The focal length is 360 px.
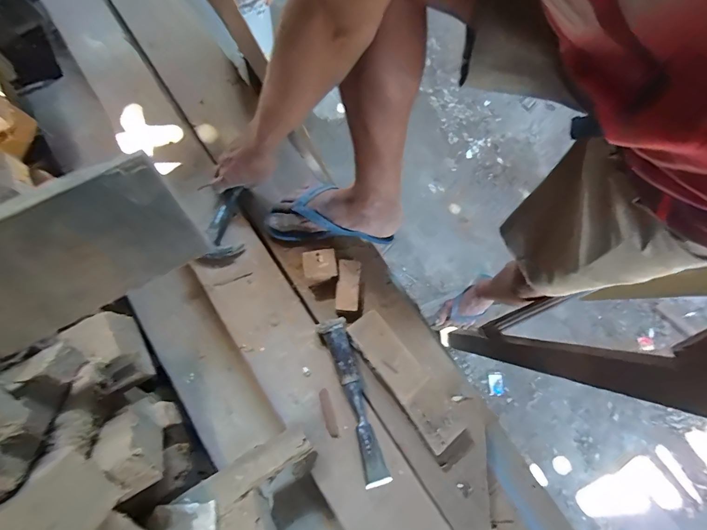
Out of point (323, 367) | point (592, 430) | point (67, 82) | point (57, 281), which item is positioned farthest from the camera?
point (592, 430)

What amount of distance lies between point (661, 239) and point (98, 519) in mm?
664

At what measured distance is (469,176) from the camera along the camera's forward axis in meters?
2.29

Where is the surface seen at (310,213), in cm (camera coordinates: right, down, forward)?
(-7.5, -9.0, 63.1)

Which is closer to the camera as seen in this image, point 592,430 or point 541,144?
point 592,430

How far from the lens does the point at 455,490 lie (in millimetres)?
536

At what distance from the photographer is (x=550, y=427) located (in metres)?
1.80

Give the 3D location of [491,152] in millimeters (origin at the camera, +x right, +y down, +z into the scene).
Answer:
(887, -725, 2338)

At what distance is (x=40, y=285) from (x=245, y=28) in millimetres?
712

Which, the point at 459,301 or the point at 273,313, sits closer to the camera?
the point at 273,313

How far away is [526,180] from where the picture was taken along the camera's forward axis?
225.6 centimetres

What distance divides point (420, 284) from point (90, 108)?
5.328 ft

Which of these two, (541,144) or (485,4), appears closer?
(485,4)

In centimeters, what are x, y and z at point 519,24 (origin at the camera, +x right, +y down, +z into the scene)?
(17.2, -24.9, 37.7)

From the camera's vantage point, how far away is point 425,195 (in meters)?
2.28

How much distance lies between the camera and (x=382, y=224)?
0.65 m

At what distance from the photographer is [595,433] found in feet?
5.78

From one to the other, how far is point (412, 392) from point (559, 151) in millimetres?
2283

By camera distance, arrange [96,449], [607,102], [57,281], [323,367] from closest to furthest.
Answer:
[607,102], [57,281], [96,449], [323,367]

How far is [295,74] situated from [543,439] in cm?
198.5

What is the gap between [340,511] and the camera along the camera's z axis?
499 mm

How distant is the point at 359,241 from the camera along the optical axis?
67.9cm

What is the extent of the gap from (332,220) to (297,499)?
458 millimetres
